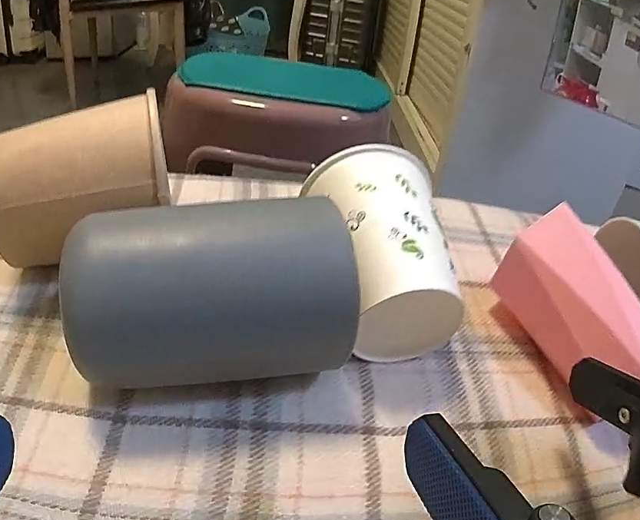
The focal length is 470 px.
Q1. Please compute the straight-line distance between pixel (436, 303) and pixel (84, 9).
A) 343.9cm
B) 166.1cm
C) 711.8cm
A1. B)

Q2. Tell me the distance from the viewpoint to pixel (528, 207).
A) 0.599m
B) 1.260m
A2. B)

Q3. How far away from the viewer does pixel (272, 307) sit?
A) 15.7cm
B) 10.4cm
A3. A)

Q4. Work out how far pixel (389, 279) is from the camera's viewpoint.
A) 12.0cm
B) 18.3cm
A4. B)

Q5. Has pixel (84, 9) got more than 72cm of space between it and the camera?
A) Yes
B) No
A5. A)

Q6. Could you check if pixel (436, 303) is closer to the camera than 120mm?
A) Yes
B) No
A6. B)

